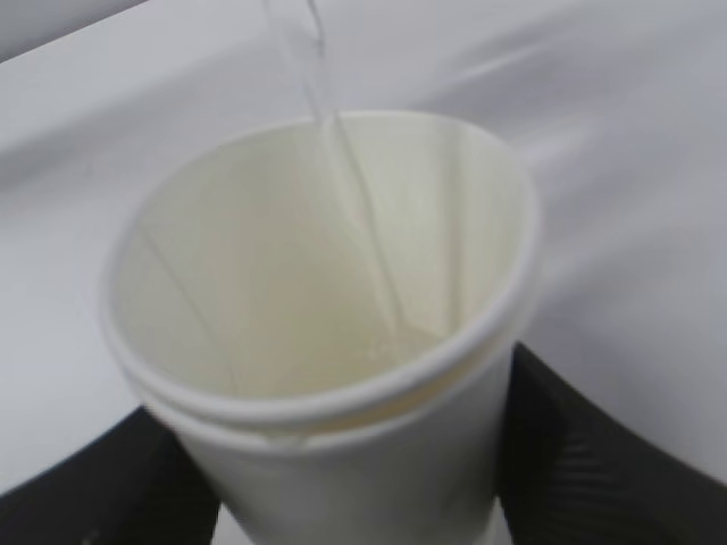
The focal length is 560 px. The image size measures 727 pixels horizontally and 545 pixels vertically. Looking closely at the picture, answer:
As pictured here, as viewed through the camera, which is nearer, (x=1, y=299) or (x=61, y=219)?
(x=1, y=299)

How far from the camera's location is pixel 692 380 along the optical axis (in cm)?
15.9

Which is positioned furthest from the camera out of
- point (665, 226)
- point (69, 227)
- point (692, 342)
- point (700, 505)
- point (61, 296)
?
point (69, 227)

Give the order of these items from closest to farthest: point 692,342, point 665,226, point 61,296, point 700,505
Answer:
point 700,505, point 692,342, point 665,226, point 61,296

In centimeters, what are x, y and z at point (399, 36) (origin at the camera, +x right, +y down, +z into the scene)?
(2.3, -14.7, 38.1)

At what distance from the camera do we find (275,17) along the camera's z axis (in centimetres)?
46.2

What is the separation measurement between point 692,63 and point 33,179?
1.302 ft

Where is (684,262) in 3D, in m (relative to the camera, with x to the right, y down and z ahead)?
(0.106, 0.004, 0.188)

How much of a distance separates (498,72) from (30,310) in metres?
0.272

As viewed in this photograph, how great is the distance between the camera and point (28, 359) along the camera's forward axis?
247 mm

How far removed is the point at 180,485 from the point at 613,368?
0.431 feet

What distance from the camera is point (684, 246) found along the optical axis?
19.2cm

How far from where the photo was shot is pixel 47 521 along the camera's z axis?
64 millimetres

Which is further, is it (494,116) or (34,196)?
(34,196)

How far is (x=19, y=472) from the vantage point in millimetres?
203

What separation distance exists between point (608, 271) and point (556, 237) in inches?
0.97

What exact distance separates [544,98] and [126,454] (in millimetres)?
258

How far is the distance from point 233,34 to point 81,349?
32.6 cm

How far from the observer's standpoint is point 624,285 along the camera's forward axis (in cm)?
18.8

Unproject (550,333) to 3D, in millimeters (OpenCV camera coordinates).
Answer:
(60, 27, 183)

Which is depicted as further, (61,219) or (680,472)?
(61,219)

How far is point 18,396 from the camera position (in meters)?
0.231

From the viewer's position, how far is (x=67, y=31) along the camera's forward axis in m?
0.573
